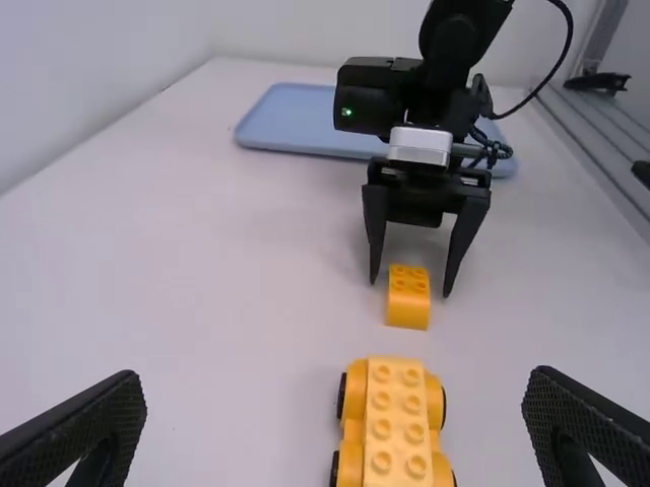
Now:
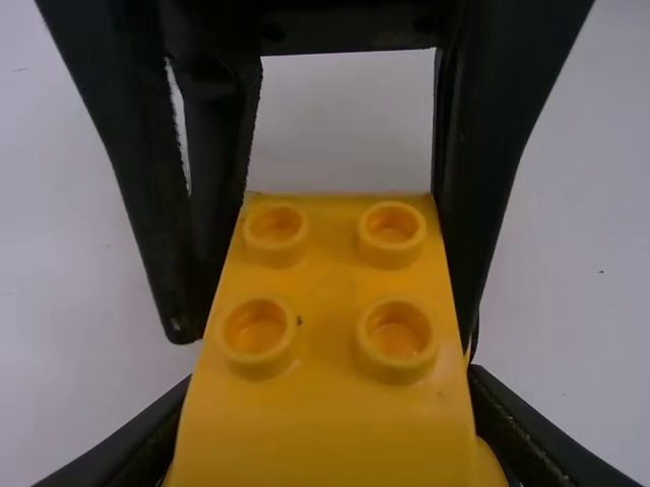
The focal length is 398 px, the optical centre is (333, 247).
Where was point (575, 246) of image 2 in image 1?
[496, 389]
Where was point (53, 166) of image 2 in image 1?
[223, 307]
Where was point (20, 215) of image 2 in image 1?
[212, 336]
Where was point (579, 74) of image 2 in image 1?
[519, 278]
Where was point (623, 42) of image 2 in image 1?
[549, 257]
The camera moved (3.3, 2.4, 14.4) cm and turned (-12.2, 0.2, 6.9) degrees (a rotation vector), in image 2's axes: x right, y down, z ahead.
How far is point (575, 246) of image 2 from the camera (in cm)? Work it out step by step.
Match in image 1: (496, 389)
Lens distortion: small
Without the rotation = (496, 389) rotated by (12.2, -0.2, -6.9) degrees = (497, 280)
Shift in x = 497 - 575 = -78 px
Pixels from centre = 497 - 333 = 164 px
Depth = (focal length · move right - pixels from centre · move ahead) / shift = (398 · 3.3 - 164 · 14.4) / (-78) = (1313.4 - 2361.6) / (-78) = -1048.2 / (-78) = 13.4 cm
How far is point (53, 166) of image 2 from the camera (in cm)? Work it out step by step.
Match in image 1: (223, 307)
Lens distortion: small
Without the rotation = (223, 307) rotated by (12.2, -0.2, -6.9) degrees = (226, 235)
Shift in x = 226 - 53 = 173 px
Pixels from centre = 226 - 333 = -107 px
Depth = (focal length · move right - pixels from centre · move ahead) / shift = (398 · 3.3 - (-107) · 14.4) / 173 = (1313.4 - (-1540.8)) / 173 = 2854.2 / 173 = 16.5 cm
